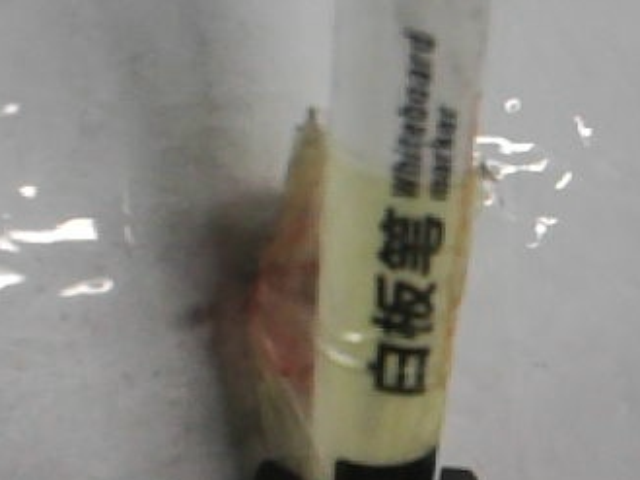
Input: The point at [259, 288] — depth, in m?
Output: 0.11 m.
Input: How far away from the viewer does the point at [170, 463] sit, in m?
Output: 0.11 m.
Input: Between the point at [563, 181] and the point at [302, 2], which is at greater depth?
Output: The point at [563, 181].
Input: how far between the point at [170, 463] and the point at [302, 2]
In m, please.
Output: 0.05 m.
Input: which is nearer, the point at [458, 137] or the point at [506, 121]
Output: The point at [458, 137].
